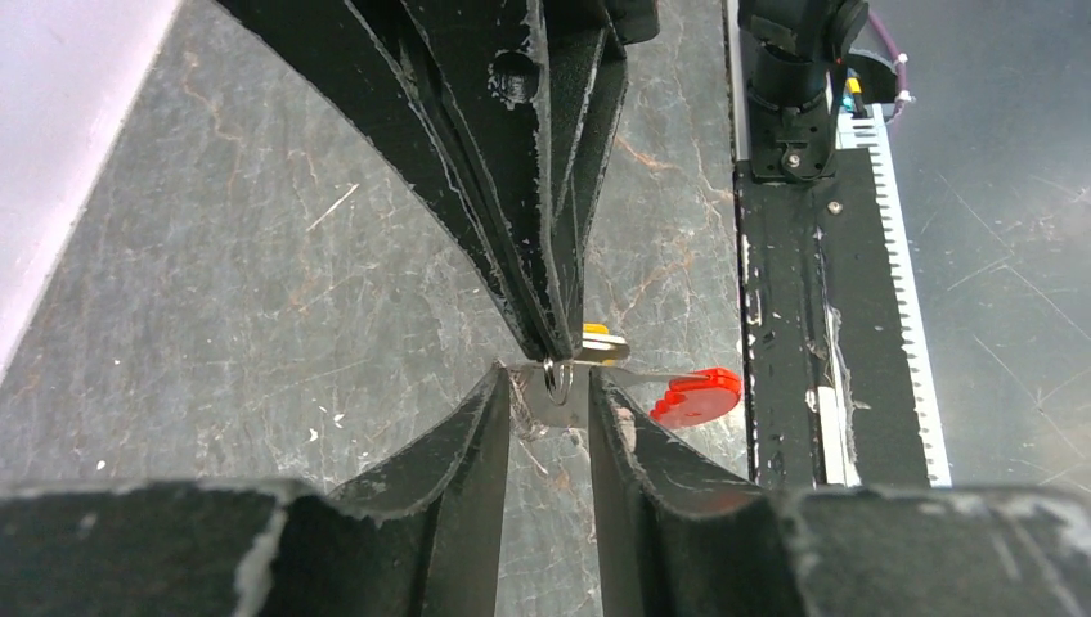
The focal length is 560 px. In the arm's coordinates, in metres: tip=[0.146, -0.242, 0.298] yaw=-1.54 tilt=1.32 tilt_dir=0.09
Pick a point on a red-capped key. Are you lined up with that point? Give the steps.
Red-capped key: at (699, 399)
Spot straight below the gripper: (555, 392)
Offset right in the image ≈ 0.042 m
Offset up in the image ≈ 0.008 m
Image right, in the arm's axes = (cos(yaw), sin(yaw)) = (cos(-1.54), sin(-1.54)) = (0.031, -1.000)
Image up, in the arm's axes = (-sin(yaw), cos(yaw)) = (1.000, 0.031)
Move = offset right × image right + offset up × image up = 0.042 × (0.031, -1.000) + 0.008 × (1.000, 0.031) = (0.009, -0.042) m
New position = tip + move = (0.146, -0.242) + (0.009, -0.042) = (0.155, -0.284) m
Length of the move = √(0.009² + (-0.042)²) = 0.043 m
Lined up (within 0.02 m)? 0.043 ≥ 0.02, so no
